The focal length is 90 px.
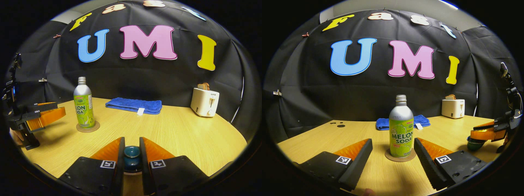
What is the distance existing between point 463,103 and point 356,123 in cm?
82.6

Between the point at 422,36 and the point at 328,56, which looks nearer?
the point at 328,56

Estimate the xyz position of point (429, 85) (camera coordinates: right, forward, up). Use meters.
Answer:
(0.277, 0.615, 0.113)

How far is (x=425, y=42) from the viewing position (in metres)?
0.56

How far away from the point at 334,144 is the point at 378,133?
0.23 m

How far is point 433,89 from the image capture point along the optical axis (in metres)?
0.63

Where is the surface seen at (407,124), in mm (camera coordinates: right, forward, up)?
(36, 196, -72)

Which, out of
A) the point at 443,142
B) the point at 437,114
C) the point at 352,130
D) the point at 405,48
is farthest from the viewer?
the point at 437,114

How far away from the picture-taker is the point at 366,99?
1.784 ft

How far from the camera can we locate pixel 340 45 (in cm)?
43.1

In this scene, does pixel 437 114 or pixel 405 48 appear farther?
pixel 437 114

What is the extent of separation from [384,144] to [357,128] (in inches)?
9.00

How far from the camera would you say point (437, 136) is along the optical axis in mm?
324

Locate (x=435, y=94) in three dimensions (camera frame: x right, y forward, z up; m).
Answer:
(0.337, 0.639, 0.030)

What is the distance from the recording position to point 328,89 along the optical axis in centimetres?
47.2

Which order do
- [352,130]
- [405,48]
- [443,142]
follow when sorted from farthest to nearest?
1. [405,48]
2. [352,130]
3. [443,142]

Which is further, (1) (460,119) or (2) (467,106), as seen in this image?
(2) (467,106)

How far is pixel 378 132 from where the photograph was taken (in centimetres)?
41.3

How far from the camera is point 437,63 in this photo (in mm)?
606

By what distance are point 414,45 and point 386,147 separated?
74.2cm

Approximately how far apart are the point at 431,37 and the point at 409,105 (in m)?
0.75

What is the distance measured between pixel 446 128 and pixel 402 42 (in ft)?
2.34

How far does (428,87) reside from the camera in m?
0.62
